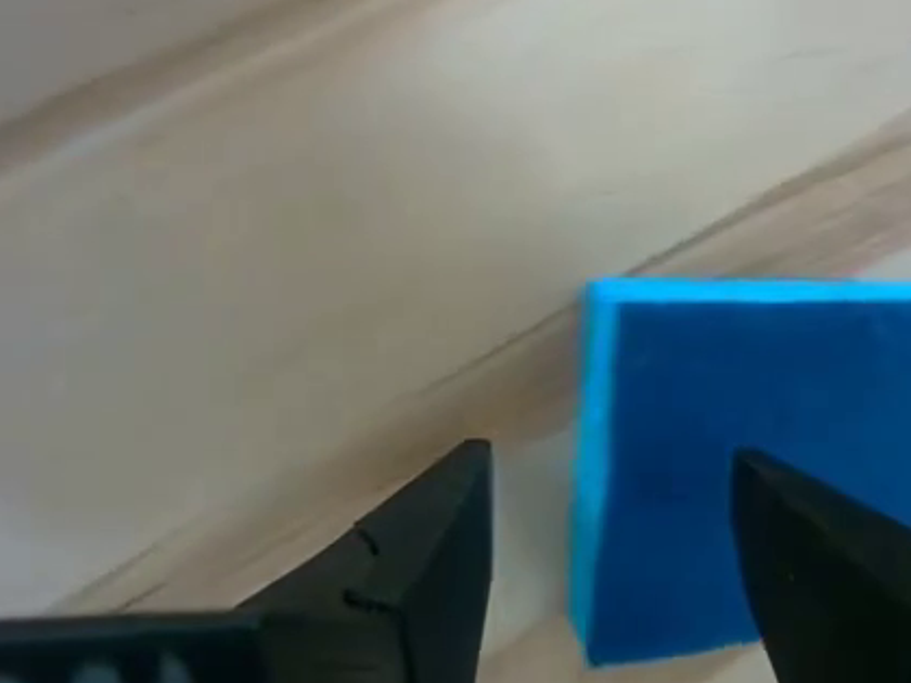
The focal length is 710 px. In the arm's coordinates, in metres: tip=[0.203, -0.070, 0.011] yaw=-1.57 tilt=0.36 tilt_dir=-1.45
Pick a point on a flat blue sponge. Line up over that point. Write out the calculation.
Flat blue sponge: at (844, 445)
Spot straight below the gripper: (621, 476)
Gap right in the picture ≈ 0.039 m
Gap up in the picture ≈ 0.001 m
Picture right, in the arm's axes = (cos(yaw), sin(yaw)) = (cos(-1.57), sin(-1.57)) = (0.001, -1.000)
Picture up, in the arm's axes = (-sin(yaw), cos(yaw)) = (1.000, 0.001)
Move = gap right · picture right + gap up · picture up = 0.039 · (0.001, -1.000) + 0.001 · (1.000, 0.001) = (0.001, -0.039) m
Goal = tip + move = (0.203, -0.070) + (0.001, -0.039) = (0.204, -0.109) m
Distance to move = √(0.001² + (-0.039)²) = 0.039 m
Lined up before moving (within 0.02 m)? 0.039 ≥ 0.02, so no
